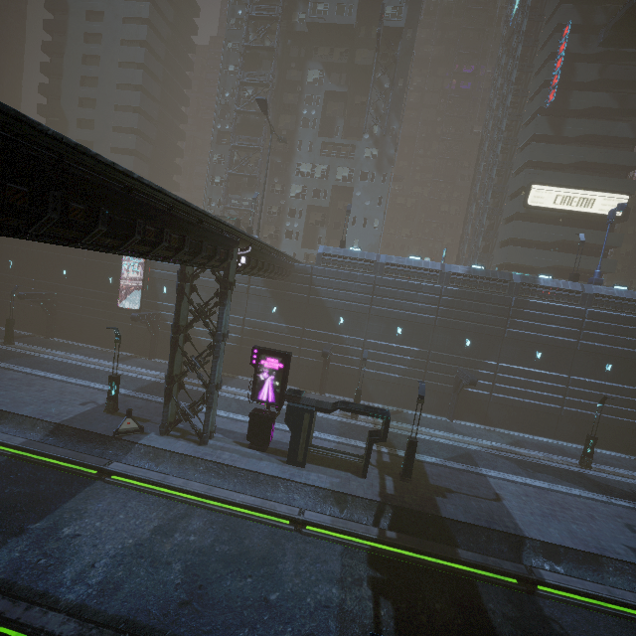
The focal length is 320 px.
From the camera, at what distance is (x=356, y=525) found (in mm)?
14555

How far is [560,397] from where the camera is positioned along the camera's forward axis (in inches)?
1103

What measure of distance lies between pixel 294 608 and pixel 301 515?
145 inches

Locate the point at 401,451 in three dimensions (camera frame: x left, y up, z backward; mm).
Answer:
(-5698, -9070, -21578)

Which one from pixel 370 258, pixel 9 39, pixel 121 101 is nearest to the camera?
pixel 370 258

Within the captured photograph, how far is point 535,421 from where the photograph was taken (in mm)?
28641

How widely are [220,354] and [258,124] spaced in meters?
37.1

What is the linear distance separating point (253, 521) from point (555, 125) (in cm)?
4906

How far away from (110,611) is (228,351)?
2306 centimetres

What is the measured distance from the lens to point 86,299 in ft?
111

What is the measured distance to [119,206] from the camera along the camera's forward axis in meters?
8.77

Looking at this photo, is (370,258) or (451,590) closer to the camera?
(451,590)

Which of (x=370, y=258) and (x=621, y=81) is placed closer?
(x=370, y=258)

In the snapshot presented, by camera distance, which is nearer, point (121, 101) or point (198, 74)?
point (121, 101)

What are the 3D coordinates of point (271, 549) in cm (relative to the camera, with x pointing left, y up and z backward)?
(195, -974, -1341)

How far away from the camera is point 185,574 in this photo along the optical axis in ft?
38.3

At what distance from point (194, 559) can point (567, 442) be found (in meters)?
31.5

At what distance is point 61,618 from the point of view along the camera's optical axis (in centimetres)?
905

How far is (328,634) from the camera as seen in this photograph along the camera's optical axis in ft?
34.3

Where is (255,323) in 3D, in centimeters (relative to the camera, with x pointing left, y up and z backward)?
(613, -54, -3138)

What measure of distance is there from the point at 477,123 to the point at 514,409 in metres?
57.8

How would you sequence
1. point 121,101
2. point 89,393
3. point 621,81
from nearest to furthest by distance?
point 89,393
point 621,81
point 121,101

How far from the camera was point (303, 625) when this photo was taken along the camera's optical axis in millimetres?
10602
